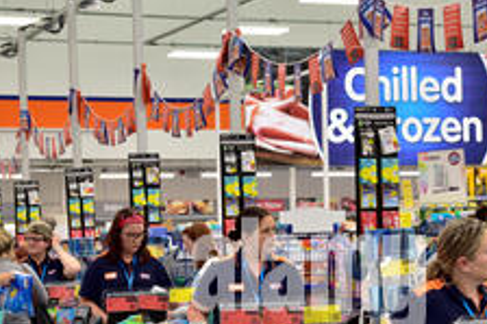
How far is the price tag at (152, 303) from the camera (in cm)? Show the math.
Endpoints: (138, 301), (169, 302)
Actual span ≈ 19.4 cm
Span in pixels = sqrt((169 - 138)^2 + (302 - 301)^2) = 31 px
Focal length ≈ 1220 px
Depth = focal length * actual span / span in pixels = 1220 * 19.4 / 31 = 763.5 cm
